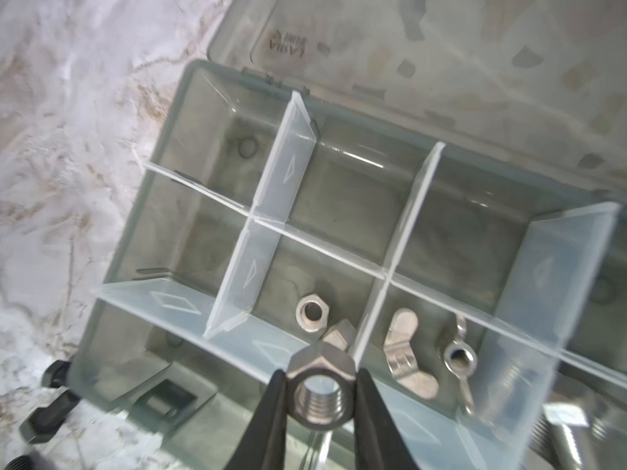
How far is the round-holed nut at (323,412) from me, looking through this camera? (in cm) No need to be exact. 9 cm.
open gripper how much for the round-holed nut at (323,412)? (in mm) 22 mm.
